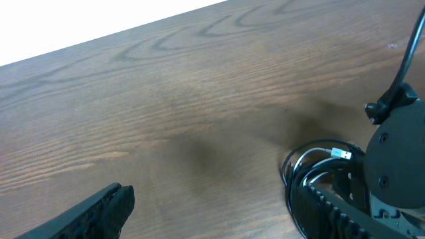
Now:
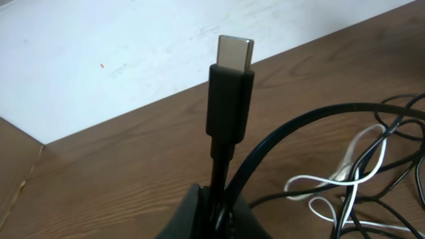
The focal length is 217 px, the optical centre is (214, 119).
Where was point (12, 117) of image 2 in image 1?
out of view
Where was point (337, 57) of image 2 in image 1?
[284, 10]
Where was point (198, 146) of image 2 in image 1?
[131, 97]
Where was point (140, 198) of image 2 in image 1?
[58, 156]
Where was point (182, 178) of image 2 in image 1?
[110, 132]
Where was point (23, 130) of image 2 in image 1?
out of view
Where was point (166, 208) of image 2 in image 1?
[91, 165]
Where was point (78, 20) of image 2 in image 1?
out of view
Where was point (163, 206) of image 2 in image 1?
[87, 163]
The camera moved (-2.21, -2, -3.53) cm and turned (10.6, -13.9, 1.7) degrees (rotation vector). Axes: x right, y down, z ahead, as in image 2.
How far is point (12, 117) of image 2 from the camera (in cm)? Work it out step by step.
Same point in image 1: out of view, so can't triangulate
Depth ≈ 63.0 cm
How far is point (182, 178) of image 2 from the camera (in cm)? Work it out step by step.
Same point in image 1: (110, 132)
Lens distortion: small
With the camera's turn undone = (110, 132) rotated by (-10.6, 13.9, -1.7) degrees = (168, 173)
Parallax in x = 168 − 182 = -14 px
Pixels from centre = 168 − 214 = -46 px
Depth = (focal length × move right − pixels from centre × move ahead) ÷ parallax = (217 × (-2.21) − (-46) × (-3.53)) ÷ (-14) = (-479.57 − 162.38) ÷ (-14) = -641.95 ÷ (-14) = 45.9 cm
